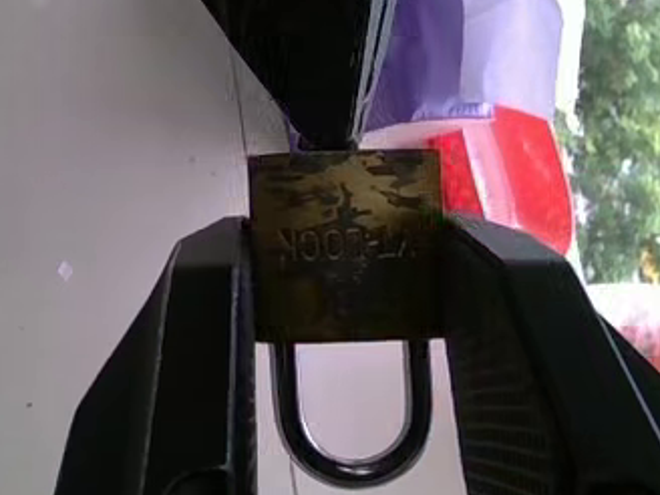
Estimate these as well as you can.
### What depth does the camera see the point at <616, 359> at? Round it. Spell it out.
Three inches

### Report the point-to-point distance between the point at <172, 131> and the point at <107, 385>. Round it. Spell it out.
Ten inches

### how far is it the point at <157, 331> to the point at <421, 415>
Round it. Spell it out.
Two inches

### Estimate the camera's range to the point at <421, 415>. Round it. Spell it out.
Five inches

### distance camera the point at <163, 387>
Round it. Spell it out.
Three inches

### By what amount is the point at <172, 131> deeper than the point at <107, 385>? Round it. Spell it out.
Ten inches

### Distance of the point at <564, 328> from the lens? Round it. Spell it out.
Three inches

